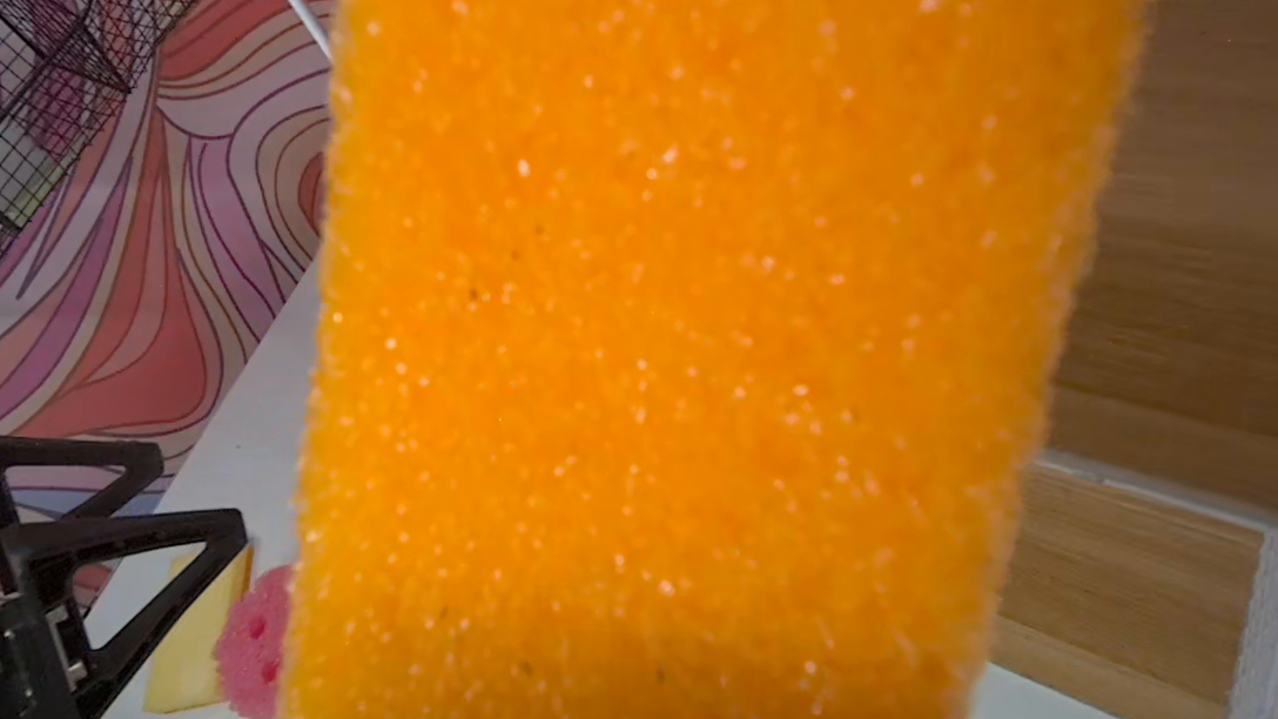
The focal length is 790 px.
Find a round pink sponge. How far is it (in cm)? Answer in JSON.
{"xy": [253, 689], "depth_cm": 54.8}
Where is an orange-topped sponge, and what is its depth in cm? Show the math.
Position in the image: (731, 87)
Edges: (323, 252), (1040, 435)
Apparent size = √((1040 − 323)² + (435 − 252)²) = 740 px
Physical size ≈ 6.6 cm
Depth = focal length × physical size ÷ apparent size = 790 × 6.6 ÷ 740 = 7.0 cm
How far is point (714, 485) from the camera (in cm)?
7.2
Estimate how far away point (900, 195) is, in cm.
6.5
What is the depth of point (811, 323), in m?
0.068
